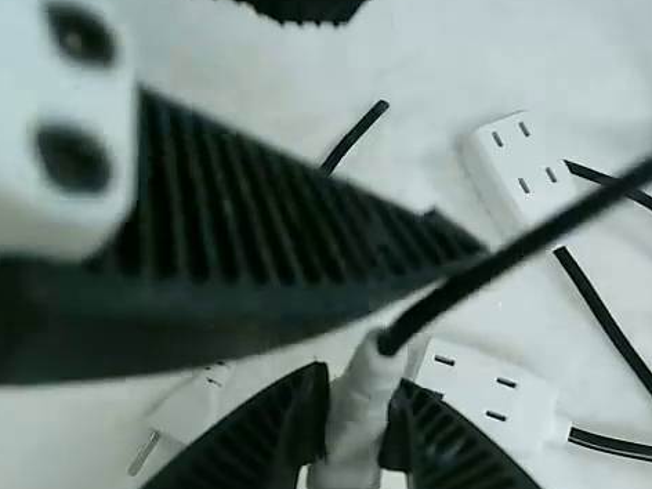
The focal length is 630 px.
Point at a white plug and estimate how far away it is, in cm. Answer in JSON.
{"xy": [343, 468], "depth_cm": 12.6}
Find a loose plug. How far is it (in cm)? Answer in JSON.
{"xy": [177, 424], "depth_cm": 22.7}
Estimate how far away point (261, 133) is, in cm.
28.4
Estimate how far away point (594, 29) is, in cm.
31.4
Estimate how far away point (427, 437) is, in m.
0.110
